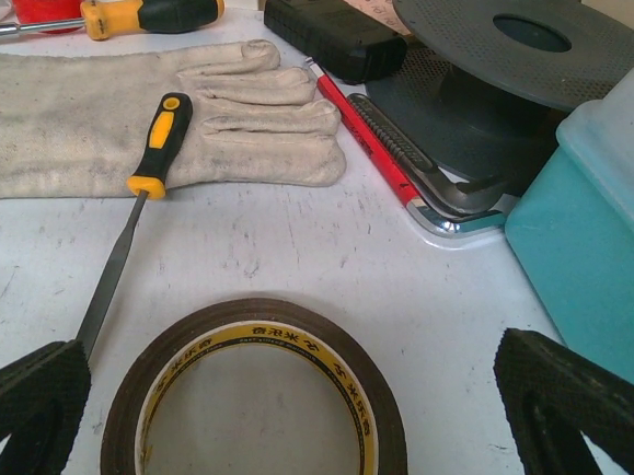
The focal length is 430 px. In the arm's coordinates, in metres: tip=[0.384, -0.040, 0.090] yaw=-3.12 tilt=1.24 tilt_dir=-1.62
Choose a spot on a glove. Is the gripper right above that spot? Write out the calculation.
Glove: at (98, 125)
Spot straight below the gripper: (245, 452)
Gap right in the picture ≈ -0.090 m
Gap up in the picture ≈ 0.141 m
Picture right, in the arm's axes = (cos(yaw), sin(yaw)) = (cos(-3.12), sin(-3.12)) = (-1.000, -0.022)
Picture up, in the arm's axes = (-sin(yaw), cos(yaw)) = (0.022, -1.000)
Move = gap right × picture right + gap up × picture up = -0.090 × (-1.000, -0.022) + 0.141 × (0.022, -1.000) = (0.093, -0.139) m
Goal = tip + move = (0.384, -0.040) + (0.093, -0.139) = (0.477, -0.179) m
Length of the move = √(0.093² + (-0.139)²) = 0.167 m
Lined up (within 0.02 m)? 0.167 ≥ 0.02, so no
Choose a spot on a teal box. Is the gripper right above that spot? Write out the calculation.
Teal box: at (579, 244)
Spot straight below the gripper: (245, 452)
Gap right in the picture ≈ 0.144 m
Gap up in the picture ≈ 0.081 m
Picture right, in the arm's axes = (cos(yaw), sin(yaw)) = (cos(-3.12), sin(-3.12)) = (-1.000, -0.022)
Picture up, in the arm's axes = (-sin(yaw), cos(yaw)) = (0.022, -1.000)
Move = gap right × picture right + gap up × picture up = 0.144 × (-1.000, -0.022) + 0.081 × (0.022, -1.000) = (-0.142, -0.084) m
Goal = tip + move = (0.384, -0.040) + (-0.142, -0.084) = (0.242, -0.124) m
Length of the move = √((-0.142)² + (-0.084)²) = 0.165 m
Lined up (within 0.02 m)? 0.165 ≥ 0.02, so no
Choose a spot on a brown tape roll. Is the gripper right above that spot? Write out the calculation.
Brown tape roll: at (257, 387)
Spot straight below the gripper: (245, 452)
Gap right in the picture ≈ 0.003 m
Gap up in the picture ≈ 0.023 m
Picture right, in the arm's axes = (cos(yaw), sin(yaw)) = (cos(-3.12), sin(-3.12)) = (-1.000, -0.022)
Picture up, in the arm's axes = (-sin(yaw), cos(yaw)) = (0.022, -1.000)
Move = gap right × picture right + gap up × picture up = 0.003 × (-1.000, -0.022) + 0.023 × (0.022, -1.000) = (-0.002, -0.023) m
Goal = tip + move = (0.384, -0.040) + (-0.002, -0.023) = (0.382, -0.063) m
Length of the move = √((-0.002)² + (-0.023)²) = 0.023 m
Lined up (within 0.02 m)? 0.023 ≥ 0.02, so no
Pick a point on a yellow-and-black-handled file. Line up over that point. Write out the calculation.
Yellow-and-black-handled file: at (157, 148)
Spot straight below the gripper: (245, 452)
Gap right in the picture ≈ -0.054 m
Gap up in the picture ≈ 0.118 m
Picture right, in the arm's axes = (cos(yaw), sin(yaw)) = (cos(-3.12), sin(-3.12)) = (-1.000, -0.022)
Picture up, in the arm's axes = (-sin(yaw), cos(yaw)) = (0.022, -1.000)
Move = gap right × picture right + gap up × picture up = -0.054 × (-1.000, -0.022) + 0.118 × (0.022, -1.000) = (0.057, -0.117) m
Goal = tip + move = (0.384, -0.040) + (0.057, -0.117) = (0.441, -0.157) m
Length of the move = √(0.057² + (-0.117)²) = 0.130 m
Lined up to begin with (within 0.02 m)? 0.130 ≥ 0.02, so no
